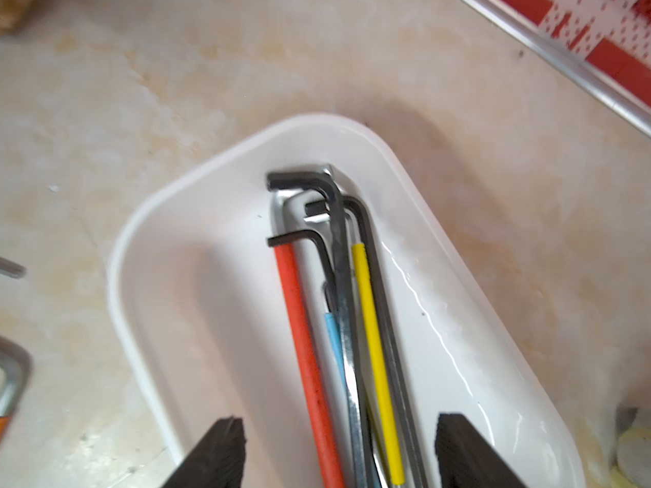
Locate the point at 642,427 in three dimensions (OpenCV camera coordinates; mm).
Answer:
(186, 101, 196)

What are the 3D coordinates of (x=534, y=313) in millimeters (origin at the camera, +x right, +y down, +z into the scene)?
(144, 45, 234)

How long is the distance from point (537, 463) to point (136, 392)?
0.238 m

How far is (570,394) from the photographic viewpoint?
8.73 inches

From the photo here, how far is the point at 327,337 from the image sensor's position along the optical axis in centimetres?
22.9

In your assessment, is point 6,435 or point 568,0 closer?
point 6,435

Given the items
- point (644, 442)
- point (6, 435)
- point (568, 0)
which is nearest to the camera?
point (644, 442)

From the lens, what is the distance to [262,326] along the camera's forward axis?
9.10 inches

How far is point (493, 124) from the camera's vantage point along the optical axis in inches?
10.43

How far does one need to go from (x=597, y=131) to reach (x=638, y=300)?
0.122m

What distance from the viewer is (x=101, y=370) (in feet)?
0.741

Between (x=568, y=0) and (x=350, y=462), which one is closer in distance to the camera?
(x=350, y=462)

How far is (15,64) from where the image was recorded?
10.66 inches

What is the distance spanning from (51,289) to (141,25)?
0.198 m

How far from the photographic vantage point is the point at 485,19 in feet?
0.944

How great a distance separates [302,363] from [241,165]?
120mm

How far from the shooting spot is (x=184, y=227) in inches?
8.75

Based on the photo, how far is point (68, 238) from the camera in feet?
0.800

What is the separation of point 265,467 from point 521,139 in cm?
28.1

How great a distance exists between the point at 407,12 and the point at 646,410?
12.31 inches

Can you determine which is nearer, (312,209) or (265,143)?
(265,143)

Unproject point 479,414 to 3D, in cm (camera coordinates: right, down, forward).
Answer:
(9.9, 10.2, 21.8)

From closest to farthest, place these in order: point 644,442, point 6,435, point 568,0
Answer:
1. point 644,442
2. point 6,435
3. point 568,0
